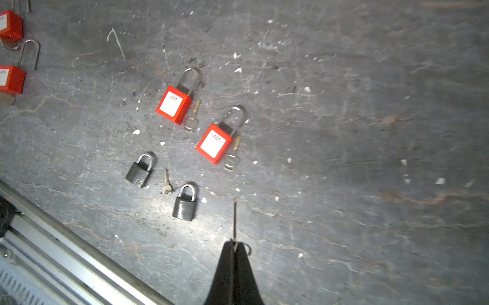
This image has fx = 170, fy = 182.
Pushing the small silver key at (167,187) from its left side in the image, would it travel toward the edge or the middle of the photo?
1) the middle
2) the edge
1
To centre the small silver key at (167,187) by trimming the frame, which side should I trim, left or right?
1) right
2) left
1
